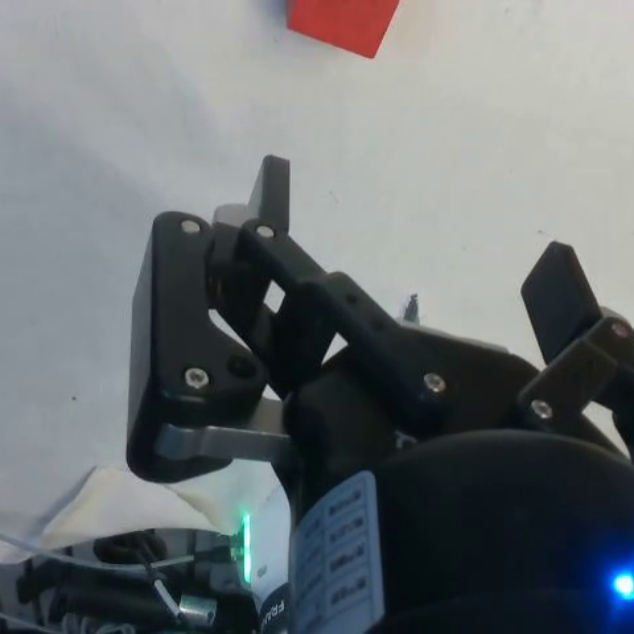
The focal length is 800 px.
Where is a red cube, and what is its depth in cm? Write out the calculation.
Location: (353, 25)
Edges: (292, 29), (386, 29)
Span in the image = 386 - 292 = 94 px
True span ≈ 4.9 cm
Depth = focal length × true span / span in the image = 800 × 4.9 / 94 = 41.7 cm
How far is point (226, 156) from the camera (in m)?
0.518
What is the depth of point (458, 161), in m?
0.533
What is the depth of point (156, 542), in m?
0.799
